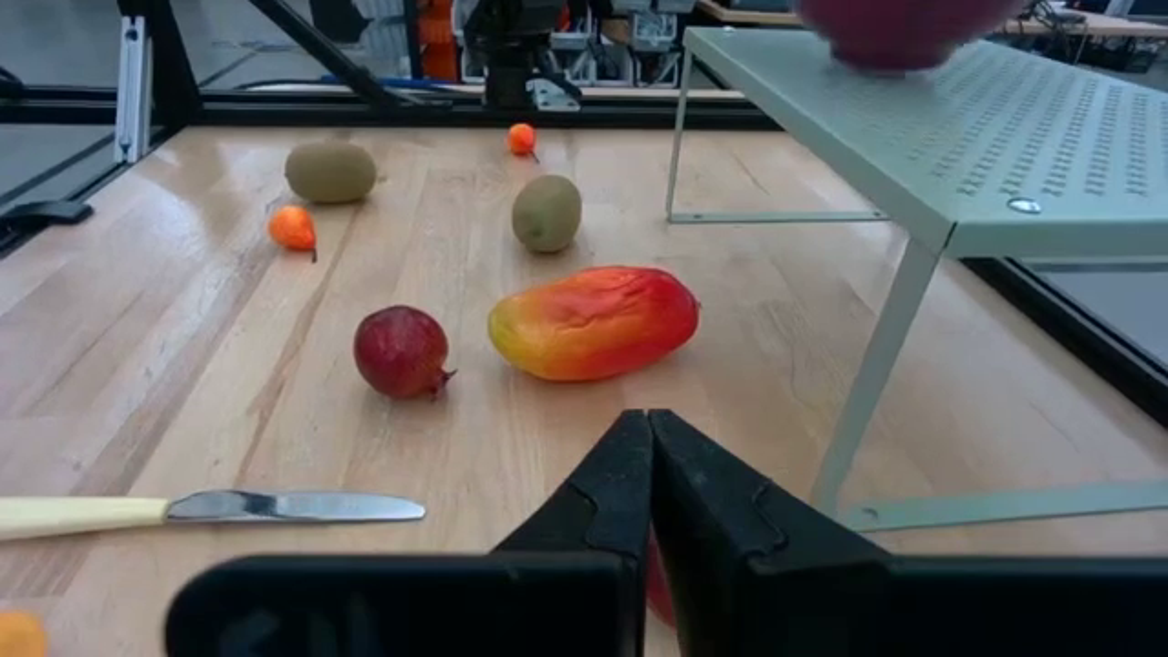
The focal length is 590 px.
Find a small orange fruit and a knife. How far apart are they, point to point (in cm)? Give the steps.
Small orange fruit: pixel (289, 227), depth: about 43.8 cm
Knife: pixel (33, 517), depth: about 24.4 cm
Offset in the image plane: about 15.6 cm
Depth offset = 43.8 - 24.4 = 19.4 cm
Straight-line distance = sqrt(offset in the image plane^2 + depth offset^2) = sqrt(15.6^2 + 19.4^2) = 24.9 cm
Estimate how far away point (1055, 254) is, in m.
0.187
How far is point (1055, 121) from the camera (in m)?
0.273
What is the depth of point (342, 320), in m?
0.380
